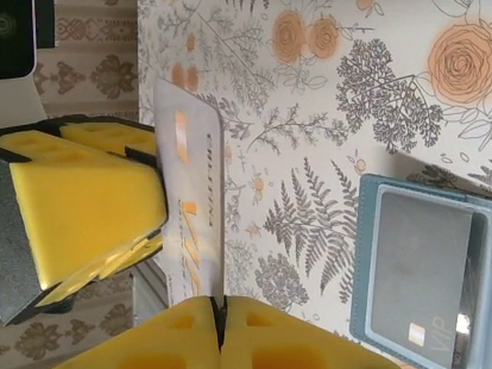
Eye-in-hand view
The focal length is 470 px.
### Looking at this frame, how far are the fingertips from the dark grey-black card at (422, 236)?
0.19 metres

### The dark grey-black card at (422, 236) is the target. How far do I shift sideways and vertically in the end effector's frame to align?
0.11 metres right; 0.08 metres down

